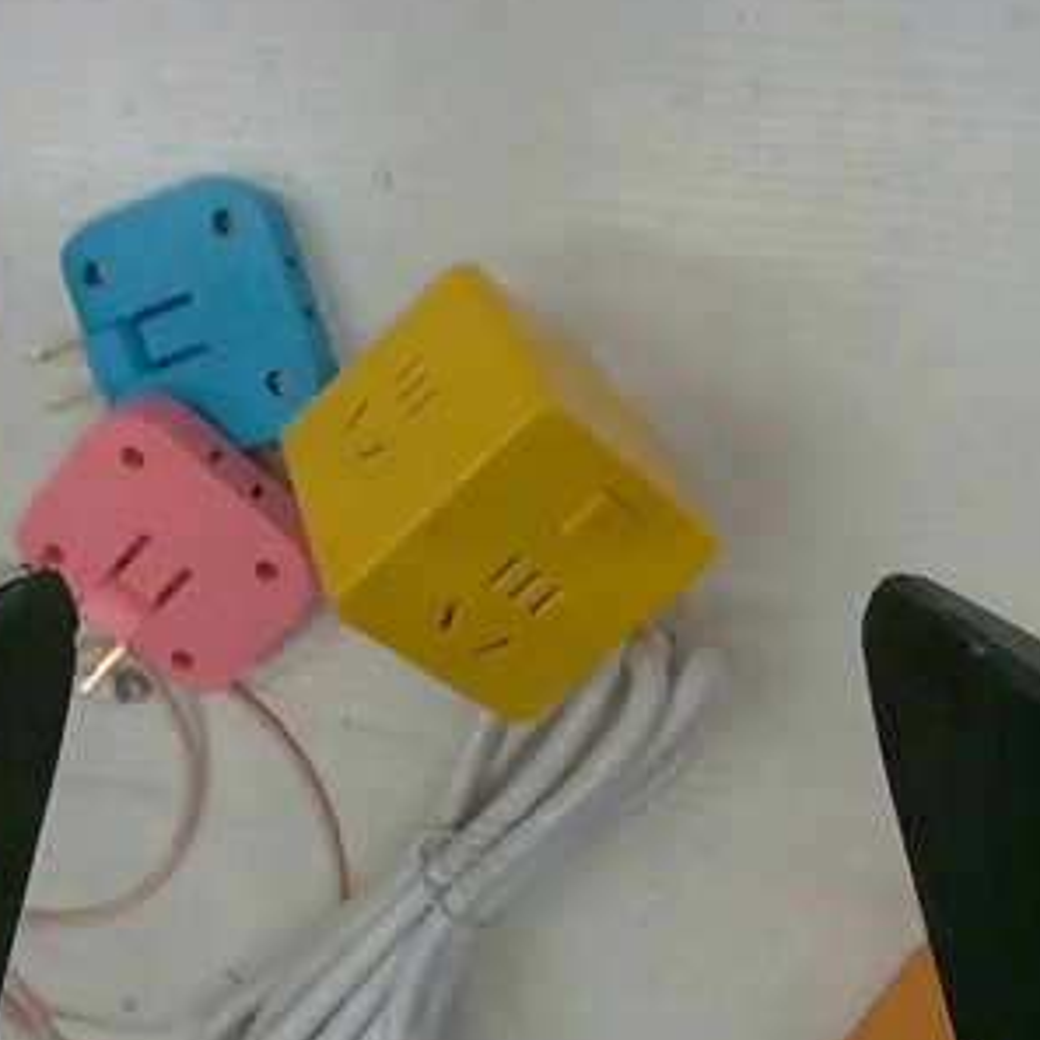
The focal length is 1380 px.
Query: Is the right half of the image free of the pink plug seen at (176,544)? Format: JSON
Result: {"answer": "yes"}
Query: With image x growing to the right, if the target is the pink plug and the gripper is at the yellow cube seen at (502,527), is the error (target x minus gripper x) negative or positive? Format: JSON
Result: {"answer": "negative"}
